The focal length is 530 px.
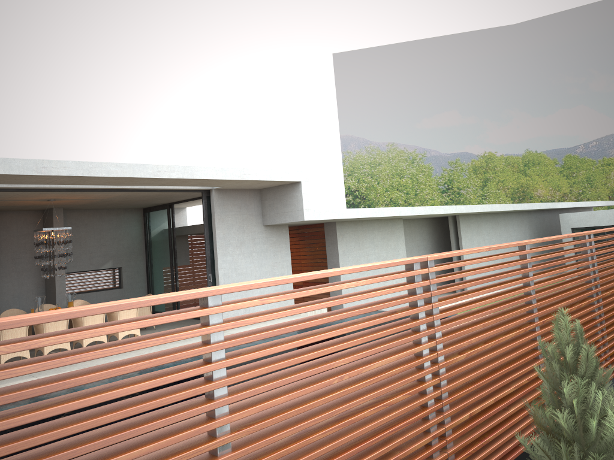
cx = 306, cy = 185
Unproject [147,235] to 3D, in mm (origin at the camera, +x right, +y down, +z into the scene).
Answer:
(-4866, 1510, 16137)

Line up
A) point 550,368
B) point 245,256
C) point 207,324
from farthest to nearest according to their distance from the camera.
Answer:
point 245,256, point 550,368, point 207,324

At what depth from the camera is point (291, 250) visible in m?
17.0

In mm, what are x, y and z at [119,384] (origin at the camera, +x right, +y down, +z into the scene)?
(-788, 839, 2228)

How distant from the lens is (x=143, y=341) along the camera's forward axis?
2.25 metres

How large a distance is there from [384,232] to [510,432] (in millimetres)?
12391

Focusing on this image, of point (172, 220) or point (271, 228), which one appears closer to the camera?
point (271, 228)

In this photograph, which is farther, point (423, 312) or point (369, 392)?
point (423, 312)

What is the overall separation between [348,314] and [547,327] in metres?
2.96

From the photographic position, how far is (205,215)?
12.4 meters

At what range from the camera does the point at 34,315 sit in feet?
6.58

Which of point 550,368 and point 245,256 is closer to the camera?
point 550,368

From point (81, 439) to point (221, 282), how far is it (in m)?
10.2

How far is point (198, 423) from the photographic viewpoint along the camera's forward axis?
8.01ft

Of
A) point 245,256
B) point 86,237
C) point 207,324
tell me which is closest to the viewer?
point 207,324

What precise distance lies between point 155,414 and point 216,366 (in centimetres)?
33

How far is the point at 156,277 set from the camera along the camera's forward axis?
15.7 metres

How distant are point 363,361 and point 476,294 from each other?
1.39 metres

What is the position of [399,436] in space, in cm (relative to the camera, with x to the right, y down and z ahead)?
(60, 162, 342)

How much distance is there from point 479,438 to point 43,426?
10.9 ft

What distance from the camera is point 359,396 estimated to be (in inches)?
126

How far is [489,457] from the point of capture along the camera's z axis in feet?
13.7

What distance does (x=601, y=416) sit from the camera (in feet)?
11.3
